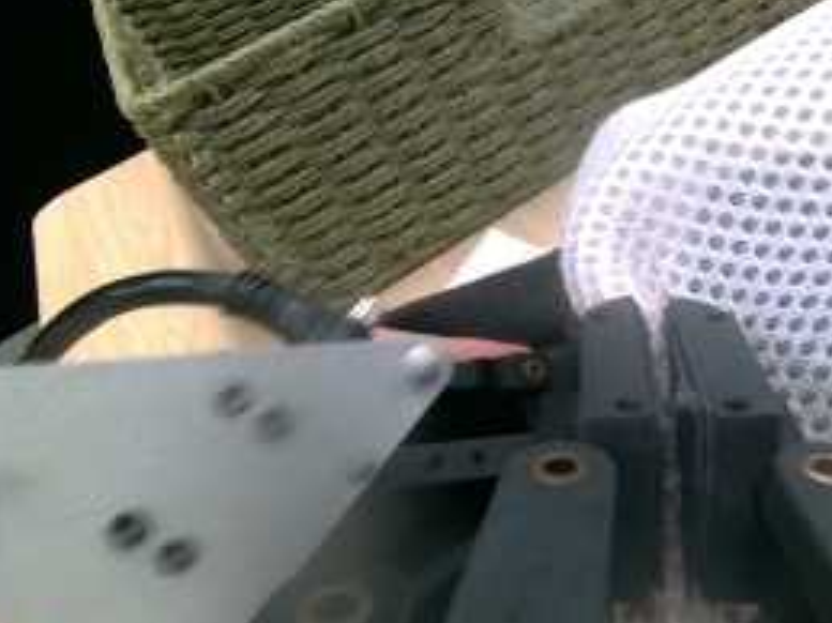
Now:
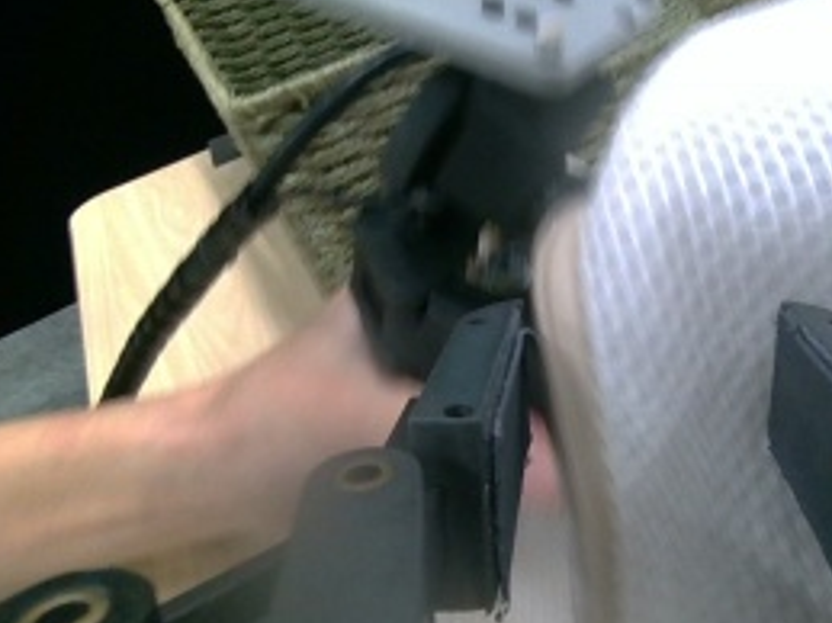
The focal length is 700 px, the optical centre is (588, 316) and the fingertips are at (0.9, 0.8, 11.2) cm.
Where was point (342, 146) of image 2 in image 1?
[265, 137]
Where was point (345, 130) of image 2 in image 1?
[266, 119]
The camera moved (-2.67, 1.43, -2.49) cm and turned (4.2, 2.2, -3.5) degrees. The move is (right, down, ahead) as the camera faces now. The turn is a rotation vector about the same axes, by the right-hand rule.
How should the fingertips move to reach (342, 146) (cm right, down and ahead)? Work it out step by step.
Same point in image 1: (265, 137)
Lens distortion: small
Corrected for the turn = (265, 137) rotated by (-4.2, -2.2, 3.5) degrees = (248, 168)
Shift in x = 248 - 342 = -94 px
Pixels from centre = 248 - 588 = -340 px
Depth = (focal length * move right - pixels from centre * move ahead) / shift = (700 * (-2.67) - (-340) * (-2.49)) / (-94) = (-1869 - 846.6) / (-94) = -2715.6 / (-94) = 28.9 cm
Right of the camera = (x - centre x) * depth / focal length = (342 - 588) * 28.9 / 700 = -10.2 cm
Down from the camera = (y - centre y) * depth / focal length = (146 - 316) * 28.9 / 700 = -7.0 cm
From the fingertips = (right, down, depth) - fingertips = (-10.2, -7.0, 28.9) - (0.9, 0.8, 11.2) = (-11.1, -7.8, 17.7) cm
Between the fingers? no
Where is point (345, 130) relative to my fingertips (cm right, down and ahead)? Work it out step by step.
Same point in image 1: (266, 119)
Lens distortion: small
Corrected for the turn = (266, 119) rotated by (-4.2, -2.2, 3.5) degrees = (250, 150)
Shift in x = 250 - 345 = -95 px
Pixels from centre = 250 - 588 = -338 px
Depth = (focal length * move right - pixels from centre * move ahead) / shift = (700 * (-2.67) - (-338) * (-2.49)) / (-95) = (-1869 - 841.62) / (-95) = -2710.62 / (-95) = 28.5 cm
Right of the camera = (x - centre x) * depth / focal length = (345 - 588) * 28.5 / 700 = -9.9 cm
Down from the camera = (y - centre y) * depth / focal length = (130 - 316) * 28.5 / 700 = -7.6 cm
From the fingertips = (right, down, depth) - fingertips = (-9.9, -7.6, 28.5) - (0.9, 0.8, 11.2) = (-10.8, -8.4, 17.3) cm
Between the fingers? no
